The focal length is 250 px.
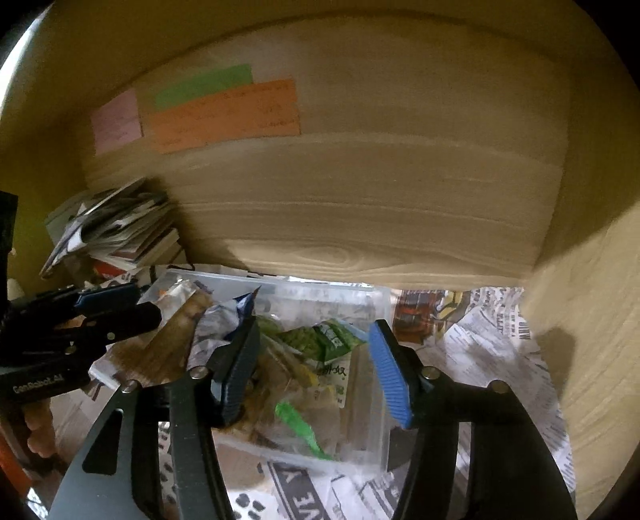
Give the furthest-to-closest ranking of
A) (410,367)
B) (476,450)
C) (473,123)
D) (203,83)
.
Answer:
(203,83) > (473,123) > (410,367) > (476,450)

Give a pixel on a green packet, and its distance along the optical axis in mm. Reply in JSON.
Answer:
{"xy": [323, 339], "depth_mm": 196}

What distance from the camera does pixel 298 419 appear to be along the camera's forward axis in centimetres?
11.4

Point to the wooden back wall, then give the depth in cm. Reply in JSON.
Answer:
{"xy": [359, 200], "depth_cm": 25.9}

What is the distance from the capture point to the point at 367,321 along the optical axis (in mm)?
286

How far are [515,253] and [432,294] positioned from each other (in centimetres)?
12.7

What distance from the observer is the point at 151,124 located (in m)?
0.243

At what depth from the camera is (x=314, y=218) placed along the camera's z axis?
0.934ft

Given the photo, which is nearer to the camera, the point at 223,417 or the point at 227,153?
the point at 223,417

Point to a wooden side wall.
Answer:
(592, 320)

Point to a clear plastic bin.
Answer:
(371, 304)

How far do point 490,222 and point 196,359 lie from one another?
0.313 m

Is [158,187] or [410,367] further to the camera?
[158,187]

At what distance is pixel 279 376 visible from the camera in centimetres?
15.5

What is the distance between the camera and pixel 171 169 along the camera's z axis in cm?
28.2

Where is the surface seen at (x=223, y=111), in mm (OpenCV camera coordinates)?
(-100, -173, 225)

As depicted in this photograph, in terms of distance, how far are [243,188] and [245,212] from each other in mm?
32

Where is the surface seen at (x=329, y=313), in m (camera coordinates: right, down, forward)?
(0.020, 0.058, 0.304)

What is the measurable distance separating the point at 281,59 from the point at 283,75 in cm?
1.8

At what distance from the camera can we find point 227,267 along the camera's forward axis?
1.108 ft

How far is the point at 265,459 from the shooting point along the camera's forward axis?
15.7cm
